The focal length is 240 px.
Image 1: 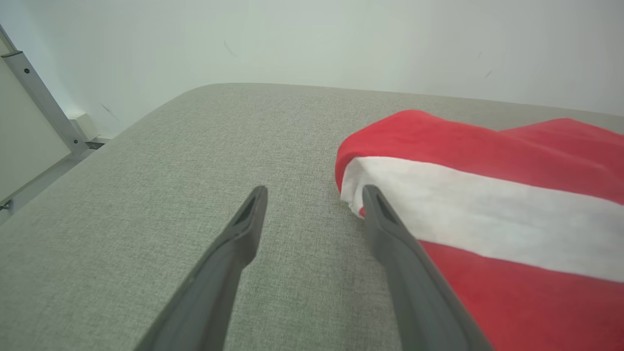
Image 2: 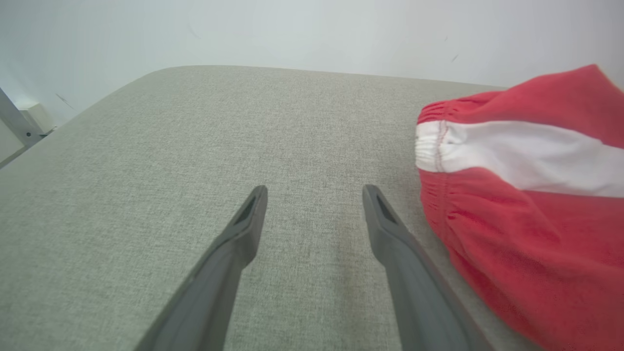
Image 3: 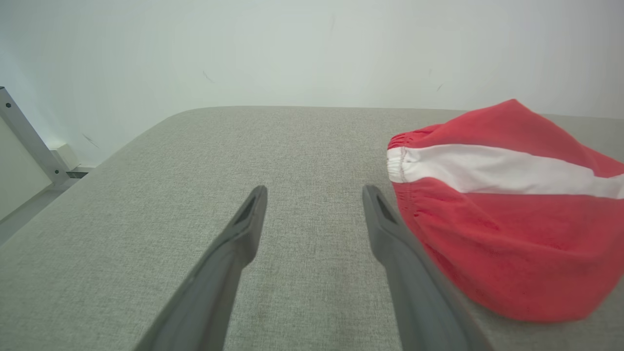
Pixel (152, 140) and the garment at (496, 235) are 0.434 m apart.
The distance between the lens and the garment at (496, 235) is 0.139 m.
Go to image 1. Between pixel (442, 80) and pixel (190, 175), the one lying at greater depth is pixel (442, 80).
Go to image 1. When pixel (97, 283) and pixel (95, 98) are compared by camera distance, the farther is pixel (95, 98).
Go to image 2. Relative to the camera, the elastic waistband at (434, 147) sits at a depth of 0.118 m.
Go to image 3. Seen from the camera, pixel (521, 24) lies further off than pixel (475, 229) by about 0.339 m.
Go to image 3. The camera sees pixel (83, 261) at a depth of 0.191 m.
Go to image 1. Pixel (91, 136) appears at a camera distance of 0.757 m.
